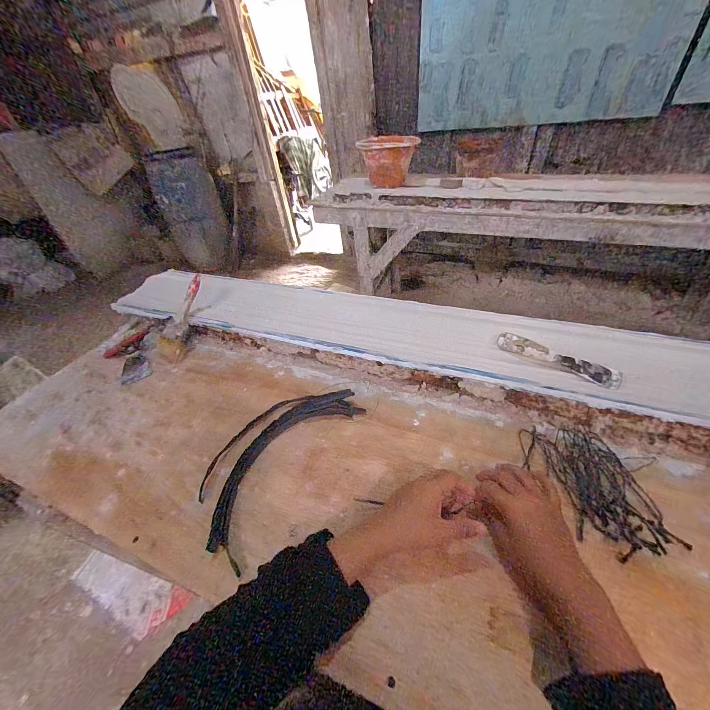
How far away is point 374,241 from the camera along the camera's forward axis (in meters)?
1.435

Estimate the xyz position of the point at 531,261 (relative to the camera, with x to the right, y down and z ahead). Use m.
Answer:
(1.268, -0.674, 2.164)

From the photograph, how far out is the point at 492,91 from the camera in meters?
1.678

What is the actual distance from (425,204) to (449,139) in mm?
1030

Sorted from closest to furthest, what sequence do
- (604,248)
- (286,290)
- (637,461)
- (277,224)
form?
(637,461) → (286,290) → (604,248) → (277,224)

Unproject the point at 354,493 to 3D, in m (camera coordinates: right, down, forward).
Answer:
(-0.001, 0.198, 0.427)

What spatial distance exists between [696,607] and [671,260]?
2168mm

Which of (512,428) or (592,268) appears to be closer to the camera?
(512,428)

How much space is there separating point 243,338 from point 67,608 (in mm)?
1173

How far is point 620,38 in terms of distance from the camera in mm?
1399

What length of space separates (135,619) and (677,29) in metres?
3.147

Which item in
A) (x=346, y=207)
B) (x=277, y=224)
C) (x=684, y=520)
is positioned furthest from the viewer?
(x=277, y=224)

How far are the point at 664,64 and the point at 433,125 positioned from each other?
3.471 ft

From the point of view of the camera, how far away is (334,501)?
16.56 inches

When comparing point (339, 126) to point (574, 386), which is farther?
point (339, 126)

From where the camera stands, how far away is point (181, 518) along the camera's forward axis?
0.414 m

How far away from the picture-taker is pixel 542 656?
289mm

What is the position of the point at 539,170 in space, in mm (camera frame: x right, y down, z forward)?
(1131, -1133, 1842)

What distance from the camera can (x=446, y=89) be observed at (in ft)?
5.691

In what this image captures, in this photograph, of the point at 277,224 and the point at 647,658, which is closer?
the point at 647,658

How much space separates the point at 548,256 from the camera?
82.66 inches

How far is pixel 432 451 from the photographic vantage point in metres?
0.463

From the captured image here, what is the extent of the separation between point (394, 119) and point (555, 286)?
5.082 ft
